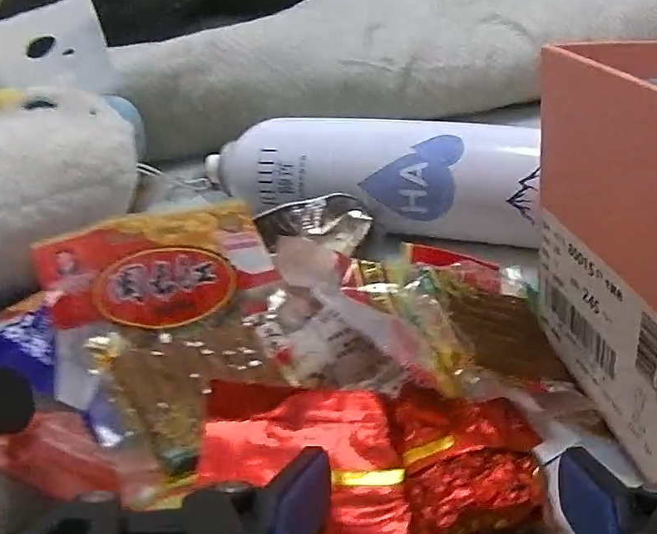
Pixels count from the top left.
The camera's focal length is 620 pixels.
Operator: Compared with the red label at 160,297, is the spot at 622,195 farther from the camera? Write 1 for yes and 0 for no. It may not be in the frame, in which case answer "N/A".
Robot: 0
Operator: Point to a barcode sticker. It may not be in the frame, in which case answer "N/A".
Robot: 600,330
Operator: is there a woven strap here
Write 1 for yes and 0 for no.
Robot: 0
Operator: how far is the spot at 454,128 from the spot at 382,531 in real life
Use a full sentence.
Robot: The spot at 454,128 lies at a distance from the spot at 382,531 of about 201 millimeters.
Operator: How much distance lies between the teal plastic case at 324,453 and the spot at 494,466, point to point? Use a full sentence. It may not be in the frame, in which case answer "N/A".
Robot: N/A
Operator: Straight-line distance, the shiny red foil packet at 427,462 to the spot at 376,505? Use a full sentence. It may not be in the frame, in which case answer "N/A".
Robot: The straight-line distance between the shiny red foil packet at 427,462 and the spot at 376,505 is 19 millimeters.
